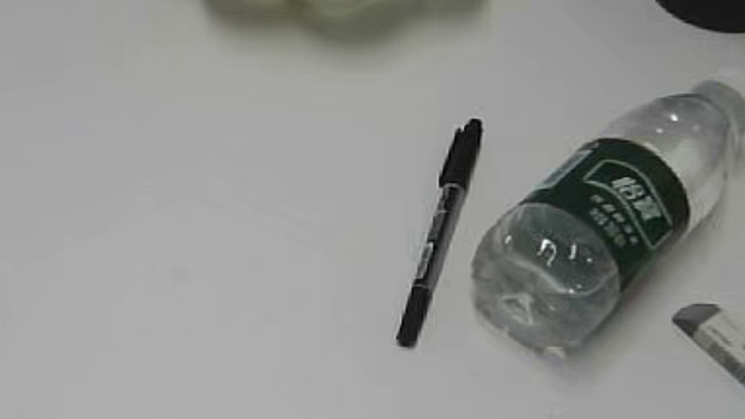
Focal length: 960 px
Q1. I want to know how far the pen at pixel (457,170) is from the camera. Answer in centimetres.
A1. 45.9 centimetres

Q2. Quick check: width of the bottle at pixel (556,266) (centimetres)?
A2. 5.5 centimetres

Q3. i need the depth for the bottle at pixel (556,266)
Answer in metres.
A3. 0.380 metres

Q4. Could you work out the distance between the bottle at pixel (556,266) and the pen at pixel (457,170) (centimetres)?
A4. 9.8 centimetres

